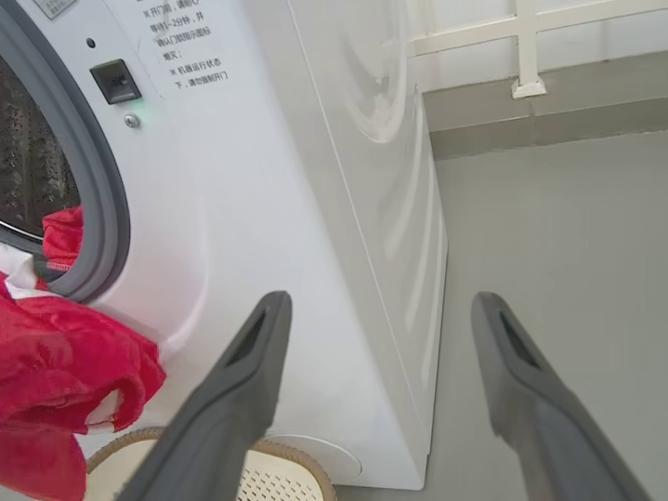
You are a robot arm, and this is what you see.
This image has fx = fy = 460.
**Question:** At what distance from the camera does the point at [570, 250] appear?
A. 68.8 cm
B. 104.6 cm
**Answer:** A. 68.8 cm

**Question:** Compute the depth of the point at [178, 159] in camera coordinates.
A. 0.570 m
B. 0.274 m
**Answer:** B. 0.274 m

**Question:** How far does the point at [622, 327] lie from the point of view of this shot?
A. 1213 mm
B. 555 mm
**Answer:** B. 555 mm

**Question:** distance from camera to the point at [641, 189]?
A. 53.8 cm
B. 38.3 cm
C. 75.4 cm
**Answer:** C. 75.4 cm

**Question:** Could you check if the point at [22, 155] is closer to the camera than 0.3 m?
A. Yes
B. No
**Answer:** B. No

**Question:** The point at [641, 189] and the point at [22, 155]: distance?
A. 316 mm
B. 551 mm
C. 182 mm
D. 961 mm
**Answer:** D. 961 mm

